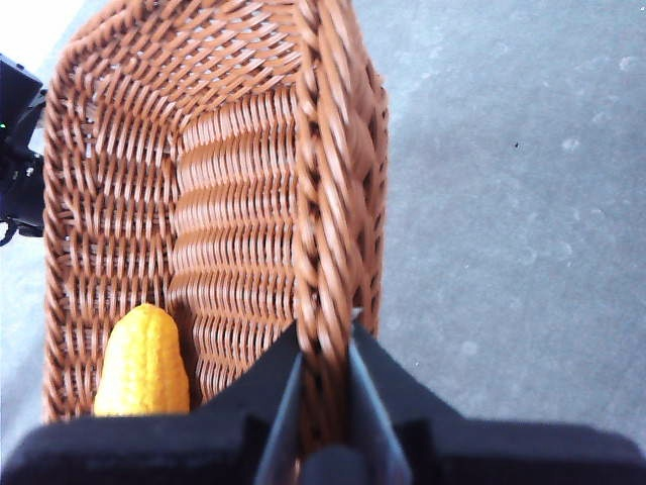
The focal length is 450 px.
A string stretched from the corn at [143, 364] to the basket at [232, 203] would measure 3 inches.
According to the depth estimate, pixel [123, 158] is 10 inches from the camera.
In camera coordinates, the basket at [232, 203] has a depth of 9 inches.
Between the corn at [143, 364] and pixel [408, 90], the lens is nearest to the corn at [143, 364].
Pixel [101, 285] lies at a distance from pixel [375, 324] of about 6 inches.
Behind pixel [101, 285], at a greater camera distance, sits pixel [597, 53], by 6 inches.
